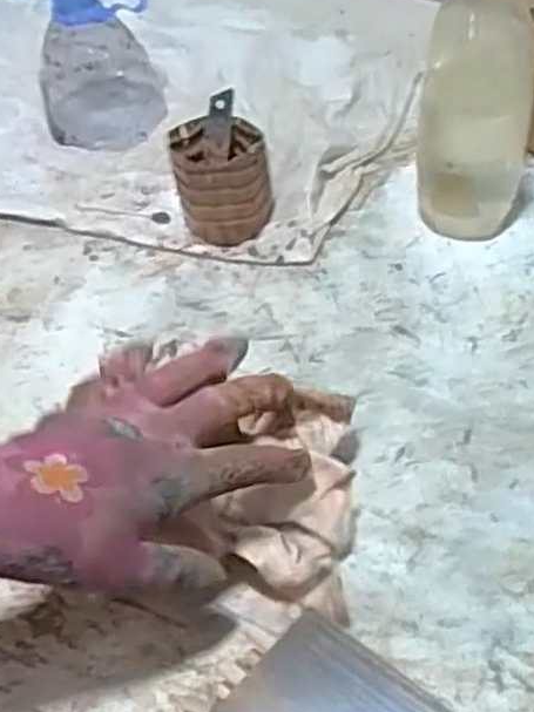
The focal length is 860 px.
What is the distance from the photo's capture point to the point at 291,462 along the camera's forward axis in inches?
16.70

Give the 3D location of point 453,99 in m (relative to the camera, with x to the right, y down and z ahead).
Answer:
(0.122, -0.167, 0.558)

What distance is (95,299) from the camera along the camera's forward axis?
63.5cm

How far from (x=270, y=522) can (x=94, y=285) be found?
27.2cm

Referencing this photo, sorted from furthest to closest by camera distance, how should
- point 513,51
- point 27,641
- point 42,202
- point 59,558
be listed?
1. point 42,202
2. point 513,51
3. point 27,641
4. point 59,558

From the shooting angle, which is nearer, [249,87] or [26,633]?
[26,633]

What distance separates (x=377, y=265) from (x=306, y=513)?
0.779ft

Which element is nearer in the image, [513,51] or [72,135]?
[513,51]

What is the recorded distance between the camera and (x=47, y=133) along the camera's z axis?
2.590ft

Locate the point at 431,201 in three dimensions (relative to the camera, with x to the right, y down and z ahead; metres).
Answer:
(0.120, -0.112, 0.622)

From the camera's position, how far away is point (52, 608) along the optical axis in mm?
470

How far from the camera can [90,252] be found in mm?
671

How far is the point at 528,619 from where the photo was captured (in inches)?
17.10

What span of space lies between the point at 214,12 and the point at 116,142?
21.5 cm

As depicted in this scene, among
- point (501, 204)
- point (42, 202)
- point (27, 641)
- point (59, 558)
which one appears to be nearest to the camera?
point (59, 558)

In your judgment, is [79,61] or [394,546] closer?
[394,546]

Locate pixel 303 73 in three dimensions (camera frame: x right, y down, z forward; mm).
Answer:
(34, -251, 776)

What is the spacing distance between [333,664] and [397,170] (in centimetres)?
44.0

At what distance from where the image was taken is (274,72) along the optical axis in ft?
2.561

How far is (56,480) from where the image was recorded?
355 mm

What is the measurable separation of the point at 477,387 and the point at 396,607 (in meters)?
0.161

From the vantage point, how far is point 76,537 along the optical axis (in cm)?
35.2

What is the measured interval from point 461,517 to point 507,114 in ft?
0.893
